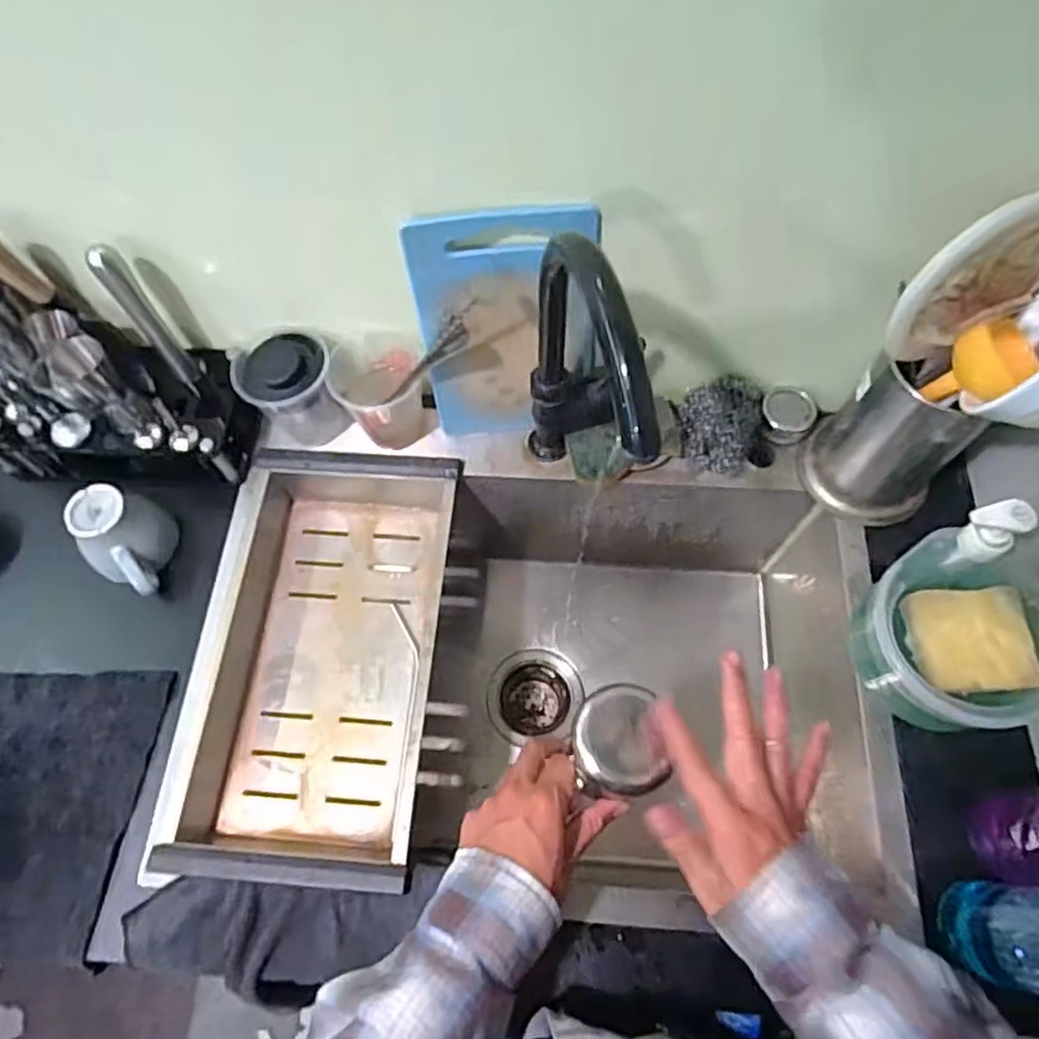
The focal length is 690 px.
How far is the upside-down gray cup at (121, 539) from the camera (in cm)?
63.4
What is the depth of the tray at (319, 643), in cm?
64.5
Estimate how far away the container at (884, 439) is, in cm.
60.7
